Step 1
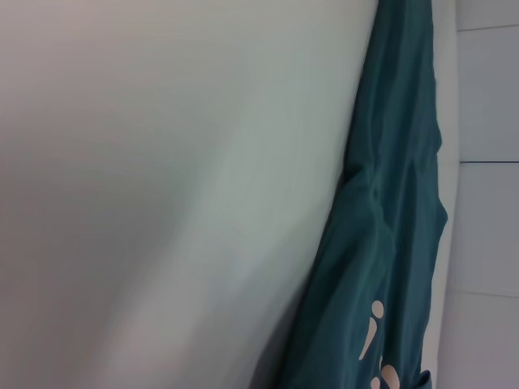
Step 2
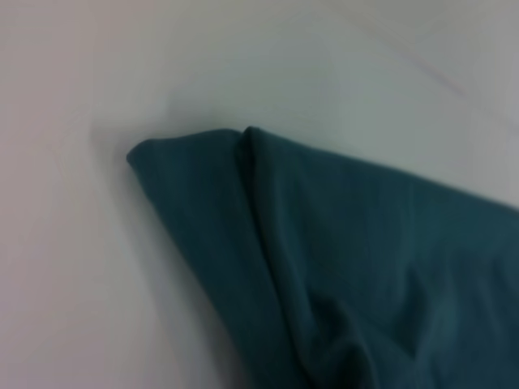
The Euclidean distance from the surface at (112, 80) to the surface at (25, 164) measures 5.6 centimeters.
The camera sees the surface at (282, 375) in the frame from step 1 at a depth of 22.5 centimeters.
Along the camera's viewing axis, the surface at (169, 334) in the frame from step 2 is 19.1 centimeters out.
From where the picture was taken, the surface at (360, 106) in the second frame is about 31.8 centimeters away.
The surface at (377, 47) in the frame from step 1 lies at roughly 36.6 centimeters from the camera.
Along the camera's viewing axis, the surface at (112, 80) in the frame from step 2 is 21.1 centimeters out.
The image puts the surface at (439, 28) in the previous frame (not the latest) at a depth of 76.4 centimeters.
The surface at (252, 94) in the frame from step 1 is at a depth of 19.2 centimeters.
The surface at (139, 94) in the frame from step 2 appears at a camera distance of 21.8 centimeters.
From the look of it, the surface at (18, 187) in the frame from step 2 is 17.3 centimeters from the camera.
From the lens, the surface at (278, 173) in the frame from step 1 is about 21.9 centimeters away.
